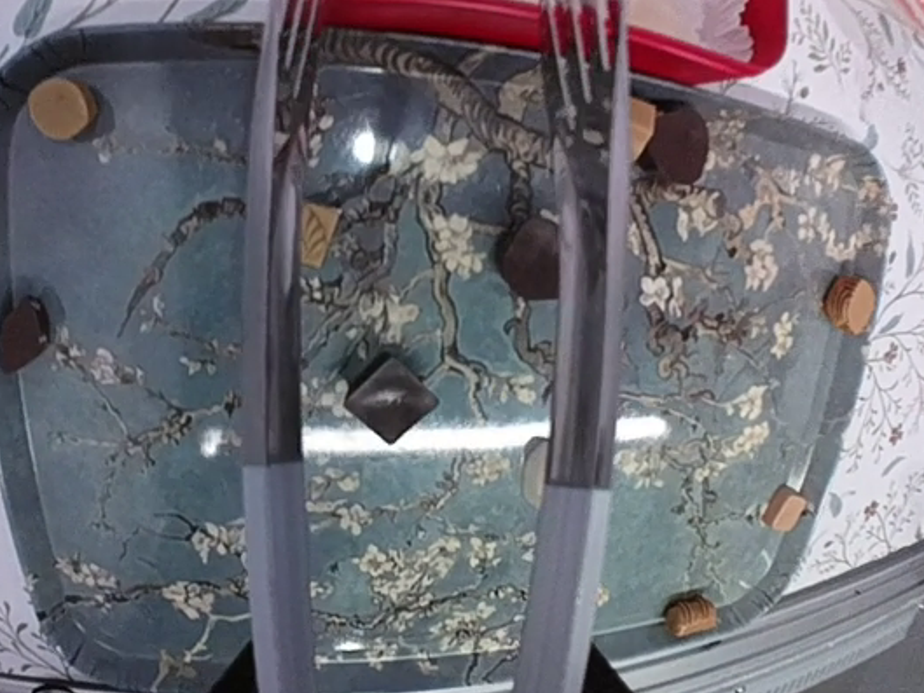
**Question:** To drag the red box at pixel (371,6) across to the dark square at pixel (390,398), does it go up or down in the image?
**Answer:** down

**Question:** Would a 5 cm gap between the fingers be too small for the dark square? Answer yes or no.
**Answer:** no

